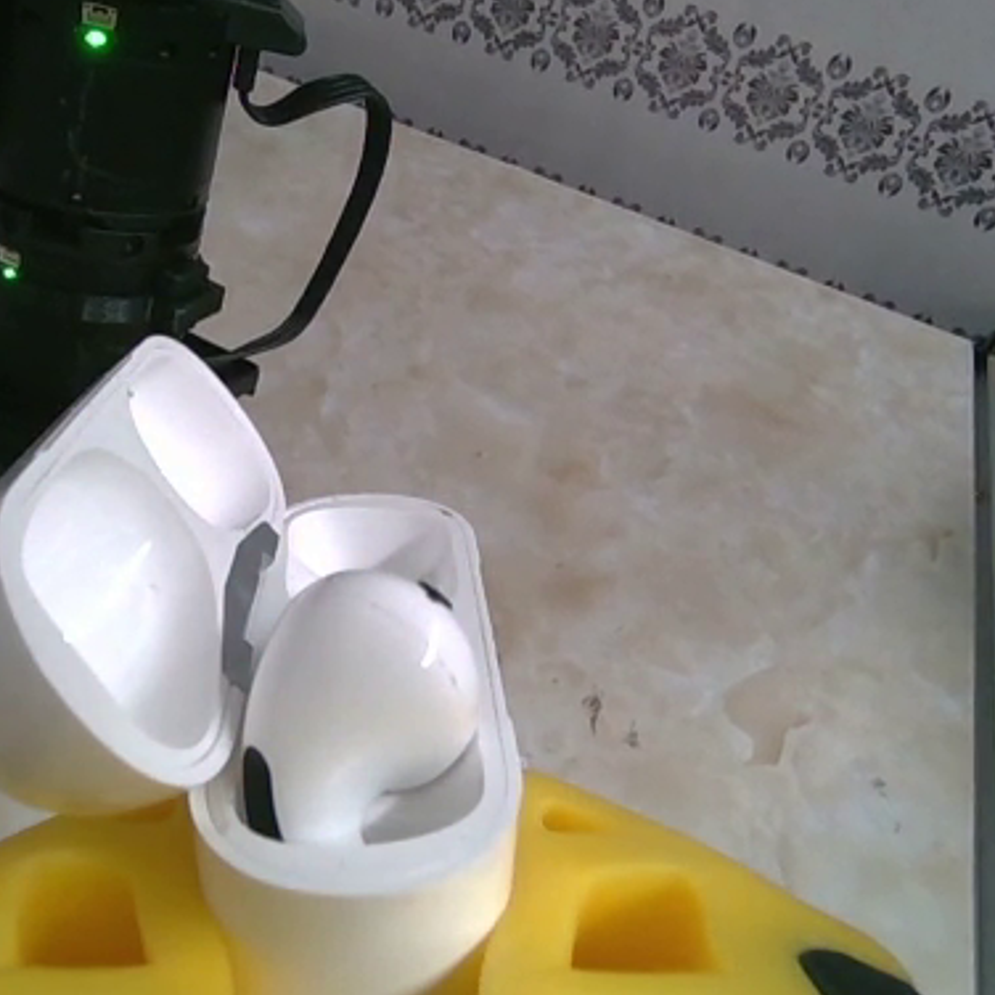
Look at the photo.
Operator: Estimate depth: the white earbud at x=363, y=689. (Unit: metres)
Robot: 0.064 m
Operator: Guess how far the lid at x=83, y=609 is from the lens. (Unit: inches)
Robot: 2.5 in
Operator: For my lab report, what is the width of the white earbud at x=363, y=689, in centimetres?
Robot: 1.5 cm
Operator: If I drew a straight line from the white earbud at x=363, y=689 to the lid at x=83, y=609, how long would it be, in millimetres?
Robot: 18 mm
